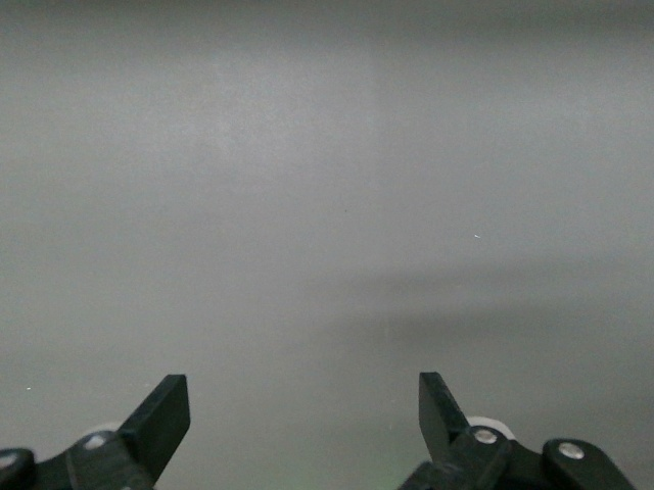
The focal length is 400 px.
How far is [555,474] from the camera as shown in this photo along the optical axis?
93mm

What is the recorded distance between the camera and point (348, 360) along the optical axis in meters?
0.60

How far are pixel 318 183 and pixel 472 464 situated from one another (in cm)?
48.7

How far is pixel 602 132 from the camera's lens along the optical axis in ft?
1.78

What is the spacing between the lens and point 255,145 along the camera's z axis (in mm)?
549

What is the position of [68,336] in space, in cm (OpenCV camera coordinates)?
(-39.6, 13.2, 59.6)

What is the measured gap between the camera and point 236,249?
0.57 meters

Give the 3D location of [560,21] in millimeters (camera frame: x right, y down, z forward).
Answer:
(306, -302, 521)

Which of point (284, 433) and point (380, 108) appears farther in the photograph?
point (284, 433)

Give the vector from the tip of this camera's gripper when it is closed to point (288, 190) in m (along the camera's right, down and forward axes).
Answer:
(-0.048, -0.145, 0.394)

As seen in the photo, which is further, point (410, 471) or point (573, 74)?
point (410, 471)

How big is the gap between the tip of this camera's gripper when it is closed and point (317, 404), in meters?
0.48

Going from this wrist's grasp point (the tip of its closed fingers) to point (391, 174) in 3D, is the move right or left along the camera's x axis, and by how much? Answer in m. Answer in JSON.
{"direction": "right", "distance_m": 0.097}

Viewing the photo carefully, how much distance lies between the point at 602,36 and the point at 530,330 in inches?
16.37

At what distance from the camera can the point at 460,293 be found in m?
0.58

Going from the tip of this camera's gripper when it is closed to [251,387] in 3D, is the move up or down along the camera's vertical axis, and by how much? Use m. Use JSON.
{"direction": "down", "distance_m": 0.150}

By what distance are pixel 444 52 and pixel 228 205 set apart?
36.1cm

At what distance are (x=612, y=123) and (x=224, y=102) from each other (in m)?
0.54

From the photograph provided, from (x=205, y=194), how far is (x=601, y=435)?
711 millimetres

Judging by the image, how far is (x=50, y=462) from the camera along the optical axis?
0.11 m

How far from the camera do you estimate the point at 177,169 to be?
55.4cm

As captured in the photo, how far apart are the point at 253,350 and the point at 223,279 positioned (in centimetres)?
11.8

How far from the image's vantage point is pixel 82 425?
2.035 ft

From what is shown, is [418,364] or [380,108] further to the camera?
[418,364]

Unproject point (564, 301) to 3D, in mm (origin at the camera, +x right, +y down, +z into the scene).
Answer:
(348, 78, 584)
